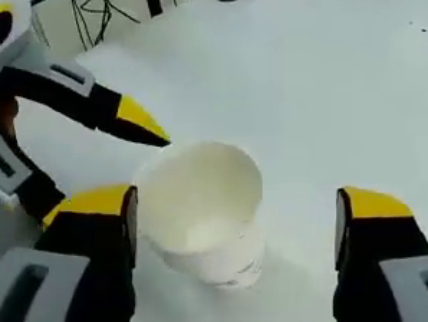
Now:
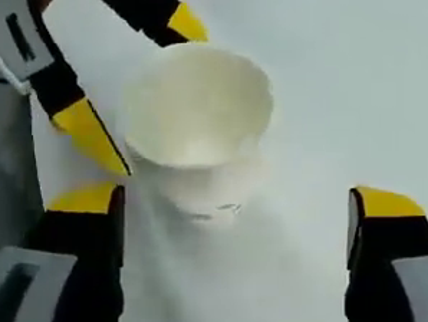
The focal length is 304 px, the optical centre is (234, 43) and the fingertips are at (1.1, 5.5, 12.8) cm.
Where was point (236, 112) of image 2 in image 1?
[232, 193]
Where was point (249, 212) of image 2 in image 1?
[265, 267]
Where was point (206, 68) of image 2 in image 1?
[198, 164]
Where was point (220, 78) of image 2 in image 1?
[212, 169]
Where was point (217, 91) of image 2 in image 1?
[212, 180]
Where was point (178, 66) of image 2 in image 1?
[175, 169]
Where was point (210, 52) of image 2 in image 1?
[197, 150]
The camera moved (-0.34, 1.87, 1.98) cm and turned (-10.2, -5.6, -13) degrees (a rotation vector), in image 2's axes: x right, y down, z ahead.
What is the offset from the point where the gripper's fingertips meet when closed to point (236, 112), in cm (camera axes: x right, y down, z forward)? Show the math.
Same point in image 1: (232, 193)
Lens distortion: too large to triangulate
Estimated depth ~ 15.0 cm
Right of the camera = (x - centre x) * depth / focal length = (236 - 234) * 15.0 / 304 = 0.1 cm
Down from the camera = (y - centre y) * depth / focal length = (112 - 43) * 15.0 / 304 = 3.4 cm
From the fingertips = (right, down, depth) - fingertips = (0.1, 3.4, 15.0) - (1.1, 5.5, 12.8) = (-1.0, -2.1, 2.2) cm
Between the fingers? no
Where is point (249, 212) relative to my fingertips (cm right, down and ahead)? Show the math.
Same point in image 1: (265, 267)
Lens distortion: too large to triangulate
Estimated depth ~ 19.5 cm
Right of the camera ~ 1.0 cm
Down from the camera ~ 12.1 cm
From the fingertips = (right, down, depth) - fingertips = (1.0, 12.1, 19.5) - (1.1, 5.5, 12.8) = (-0.1, 6.6, 6.7) cm
Between the fingers? no
